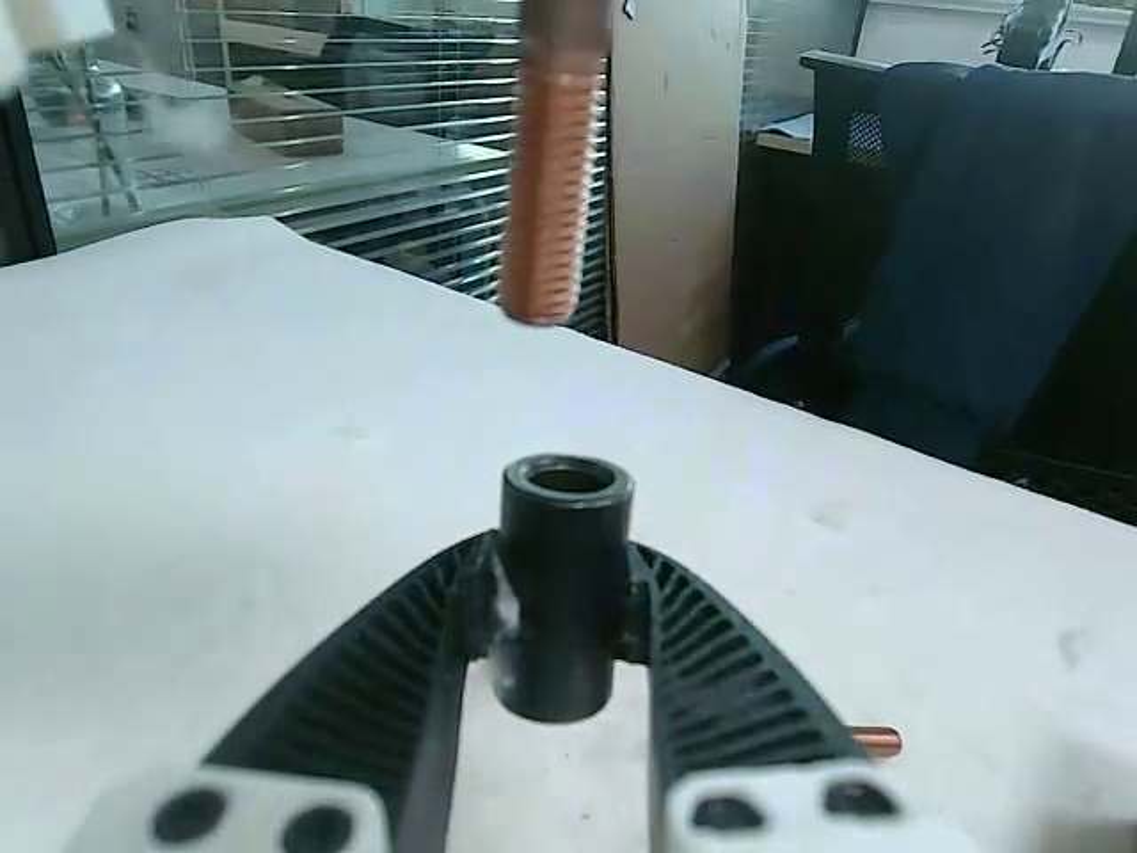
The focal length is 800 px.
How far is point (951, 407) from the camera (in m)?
0.464
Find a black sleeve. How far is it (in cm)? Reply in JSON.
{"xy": [565, 516], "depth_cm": 11.3}
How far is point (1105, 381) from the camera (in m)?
0.520
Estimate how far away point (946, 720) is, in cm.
28.2
